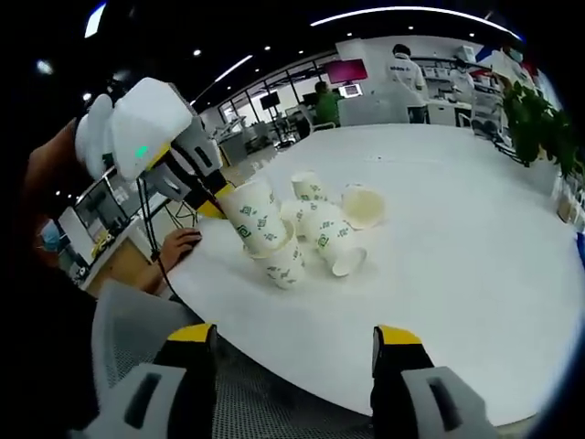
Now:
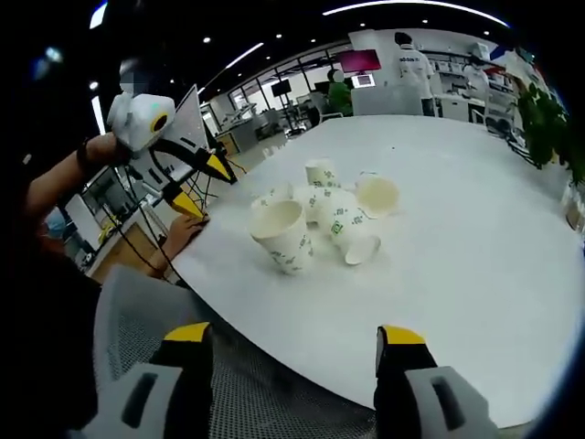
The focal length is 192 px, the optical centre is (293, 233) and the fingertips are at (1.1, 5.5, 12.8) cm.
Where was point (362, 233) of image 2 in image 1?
[348, 245]
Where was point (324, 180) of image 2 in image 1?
[310, 194]
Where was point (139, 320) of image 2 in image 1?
[135, 334]
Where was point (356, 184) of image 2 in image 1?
[342, 196]
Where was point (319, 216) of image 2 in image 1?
[306, 229]
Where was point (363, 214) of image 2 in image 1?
[348, 226]
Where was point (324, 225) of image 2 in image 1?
[311, 238]
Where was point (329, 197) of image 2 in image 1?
[315, 210]
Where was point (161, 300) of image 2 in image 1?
[156, 314]
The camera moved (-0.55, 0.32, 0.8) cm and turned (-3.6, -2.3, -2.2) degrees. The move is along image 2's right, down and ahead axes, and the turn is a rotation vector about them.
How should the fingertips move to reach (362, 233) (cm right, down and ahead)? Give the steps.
In image 1: (348, 245)
Lens distortion: small
Corrected for the turn = (348, 245) rotated by (3.6, 2.3, 2.2) degrees = (356, 235)
Parallax in x = 356 - 362 = -6 px, too small to triangulate
Depth by eye ≈ 22.7 cm
Right of the camera ≈ 8.6 cm
Down from the camera ≈ 0.0 cm
Offset = (right, down, depth) - fingertips = (8.6, 0.0, 22.7) - (1.1, 5.5, 12.8) = (7.5, -5.5, 9.9) cm
Would closing now pinch that exact spot? no
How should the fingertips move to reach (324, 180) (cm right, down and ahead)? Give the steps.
In image 1: (310, 194)
Lens distortion: small
Corrected for the turn = (310, 194) rotated by (3.6, 2.3, 2.2) degrees = (320, 182)
Parallax in x = 320 - 324 = -4 px, too small to triangulate
Depth by eye ≈ 34.3 cm
Right of the camera ≈ 5.7 cm
Down from the camera ≈ -9.8 cm
Offset = (right, down, depth) - fingertips = (5.7, -9.8, 34.3) - (1.1, 5.5, 12.8) = (4.6, -15.3, 21.5) cm
Would closing now pinch that exact spot? no
